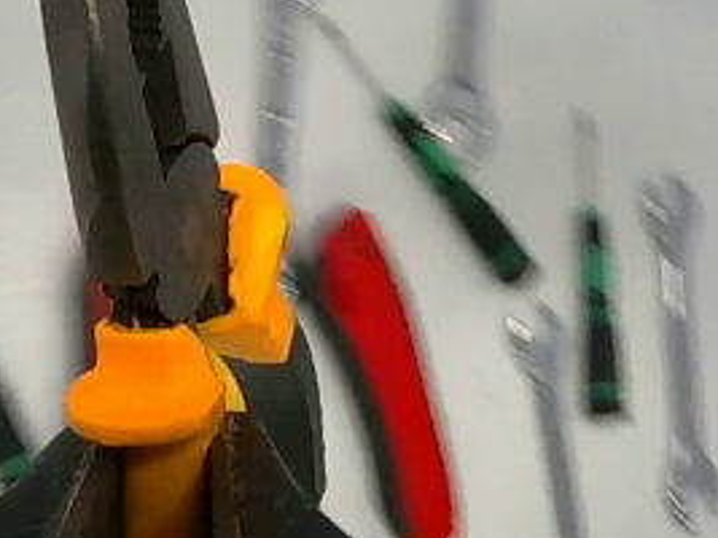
<question>What depth does the camera see the spot at pixel [146, 372] at?</question>
<answer>11.5 cm</answer>
<question>Guess how far the spot at pixel [493, 418] is from the lens.</question>
<answer>46.4 cm</answer>
<question>How far is the spot at pixel [197, 208] from me, looking through this camera?</question>
<answer>13.0 cm</answer>
